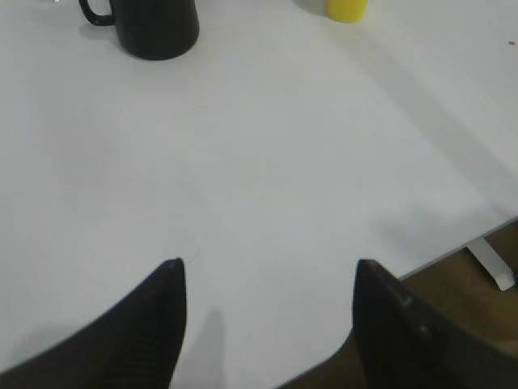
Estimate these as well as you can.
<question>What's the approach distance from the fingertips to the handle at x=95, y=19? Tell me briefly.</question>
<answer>About 36 cm.</answer>
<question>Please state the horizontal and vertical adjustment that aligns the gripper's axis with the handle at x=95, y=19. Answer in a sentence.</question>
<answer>Move the gripper 18 cm left and 8 cm up.</answer>
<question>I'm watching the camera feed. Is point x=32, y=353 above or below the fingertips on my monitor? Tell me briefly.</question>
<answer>Point x=32, y=353 appears below the fingertips in the picture.</answer>
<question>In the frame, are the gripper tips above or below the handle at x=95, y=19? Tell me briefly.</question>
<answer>The gripper tips appear below the handle at x=95, y=19 in the frame.</answer>
